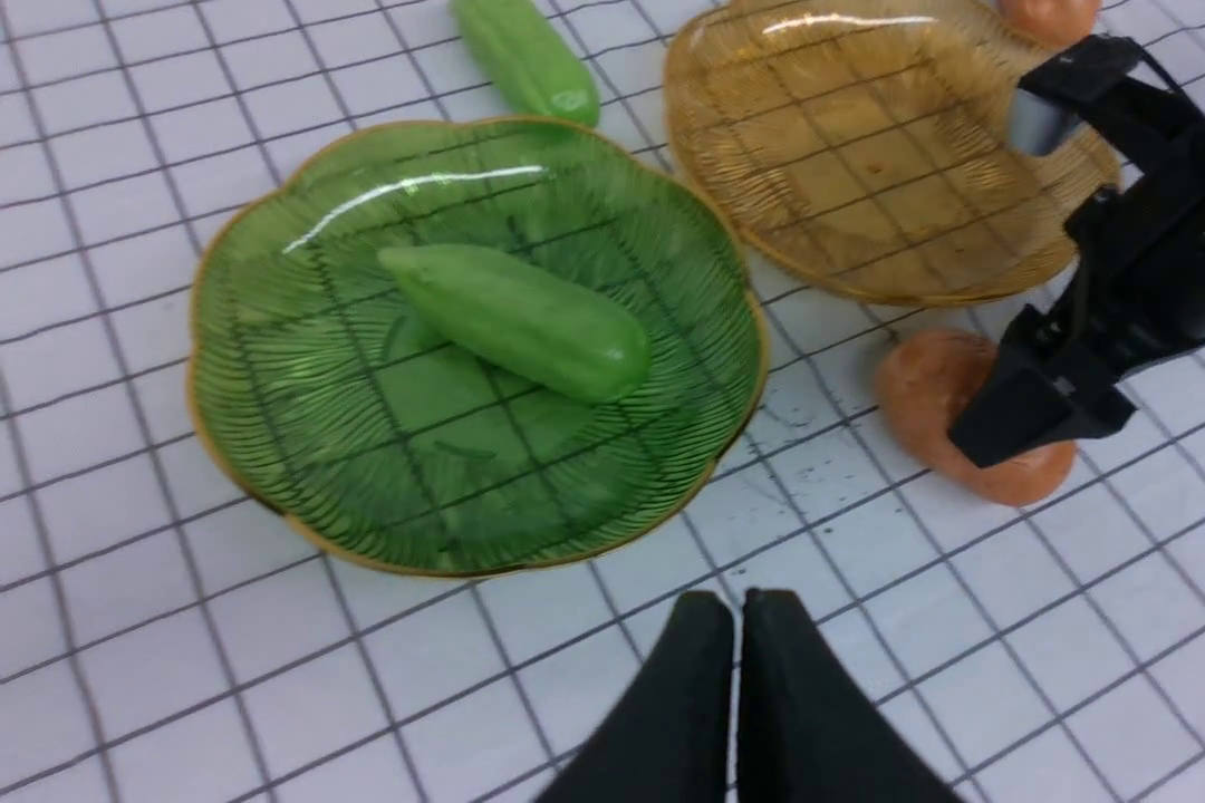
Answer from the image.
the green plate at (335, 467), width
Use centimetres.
24

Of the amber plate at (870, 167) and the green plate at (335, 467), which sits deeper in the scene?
amber plate

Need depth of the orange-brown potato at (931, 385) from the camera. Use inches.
17

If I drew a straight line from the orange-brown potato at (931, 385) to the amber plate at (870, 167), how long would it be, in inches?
7

